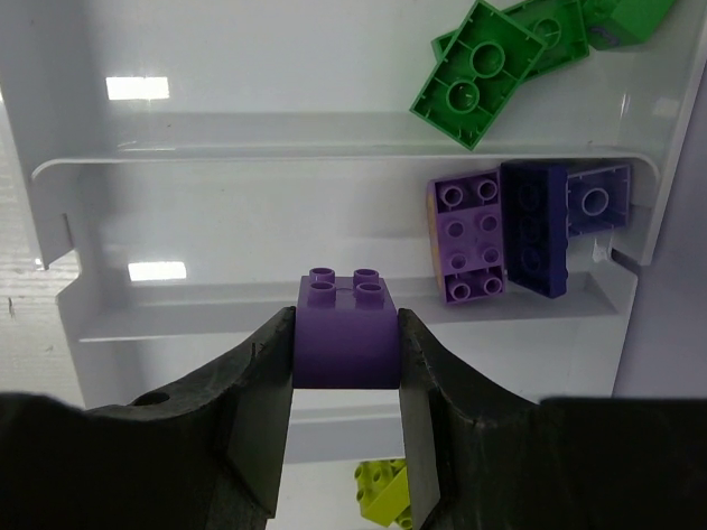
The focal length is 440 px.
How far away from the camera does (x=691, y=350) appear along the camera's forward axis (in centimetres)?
18.0

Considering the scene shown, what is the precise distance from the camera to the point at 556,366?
0.853ft

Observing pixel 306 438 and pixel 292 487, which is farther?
pixel 292 487

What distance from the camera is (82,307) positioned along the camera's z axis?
203mm

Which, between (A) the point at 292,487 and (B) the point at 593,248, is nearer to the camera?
(B) the point at 593,248

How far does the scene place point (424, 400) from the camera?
82mm

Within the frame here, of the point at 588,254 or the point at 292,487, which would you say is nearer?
the point at 588,254

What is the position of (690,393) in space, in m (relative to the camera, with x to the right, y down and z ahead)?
(0.143, 0.055, 0.182)

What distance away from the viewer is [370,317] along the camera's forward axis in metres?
0.13

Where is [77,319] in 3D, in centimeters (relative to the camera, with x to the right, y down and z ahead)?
(-12.4, 2.5, 19.9)

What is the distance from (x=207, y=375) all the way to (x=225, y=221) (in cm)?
13.9

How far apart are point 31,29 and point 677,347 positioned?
0.977 ft

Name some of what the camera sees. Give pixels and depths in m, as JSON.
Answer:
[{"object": "purple brick", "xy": [345, 338], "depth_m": 0.130}, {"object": "white divided tray", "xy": [221, 165], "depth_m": 0.207}]

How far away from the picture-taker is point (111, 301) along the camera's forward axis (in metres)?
0.22

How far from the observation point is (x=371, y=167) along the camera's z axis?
21.2cm

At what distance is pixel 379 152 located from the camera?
208mm

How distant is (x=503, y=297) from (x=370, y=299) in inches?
4.42

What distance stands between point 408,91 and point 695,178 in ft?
0.42
